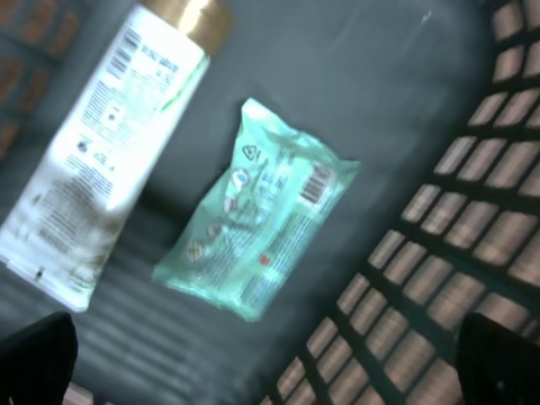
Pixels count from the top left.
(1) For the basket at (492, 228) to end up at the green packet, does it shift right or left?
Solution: left
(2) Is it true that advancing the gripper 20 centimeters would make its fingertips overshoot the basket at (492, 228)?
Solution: Yes.
